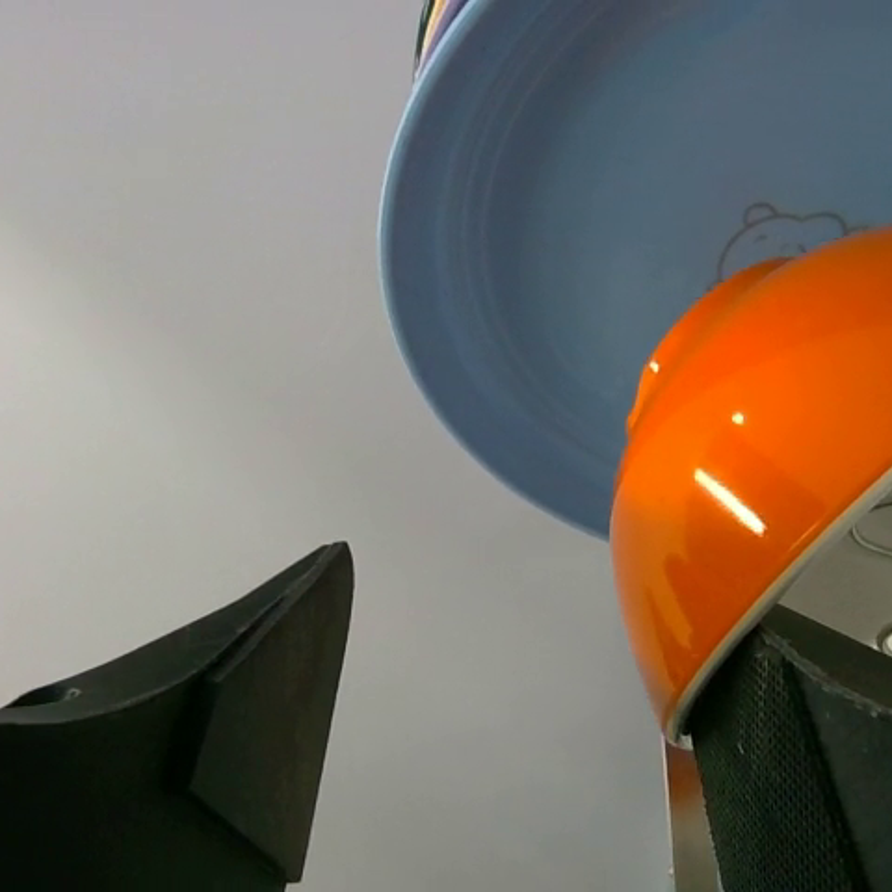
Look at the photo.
Suppose I mirror this picture across its vertical axis. Would the bowl @ (792, 446) then appear on the left or right?
=> left
Someone sees this photo reflected in a mirror. Which half, right or left, should they look at to find the part of the bowl @ (792, 446)?
=> left
